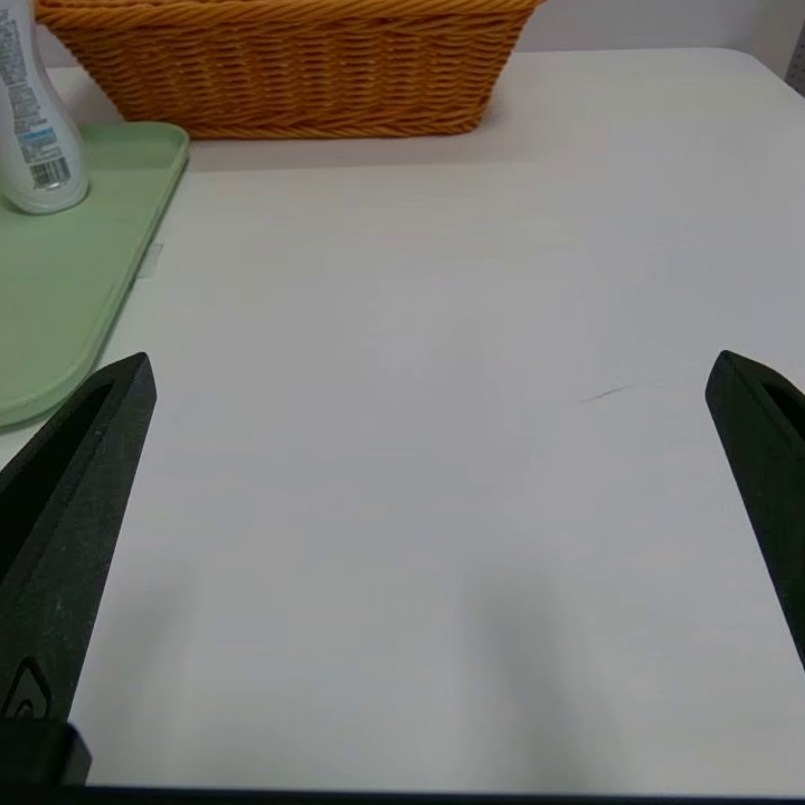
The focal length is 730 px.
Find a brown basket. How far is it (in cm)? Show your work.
Position in the image: (233, 68)
Edge pixels: (86, 69), (501, 69)
Apparent span = 501 − 86 = 415 px
Real span ≈ 24.3 cm
Depth = focal length × real span ÷ apparent span = 730 × 24.3 ÷ 415 = 42.7 cm
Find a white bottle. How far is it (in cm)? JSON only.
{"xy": [29, 130], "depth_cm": 36.2}
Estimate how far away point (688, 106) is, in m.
0.481
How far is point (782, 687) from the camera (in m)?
0.188
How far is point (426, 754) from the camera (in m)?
0.179
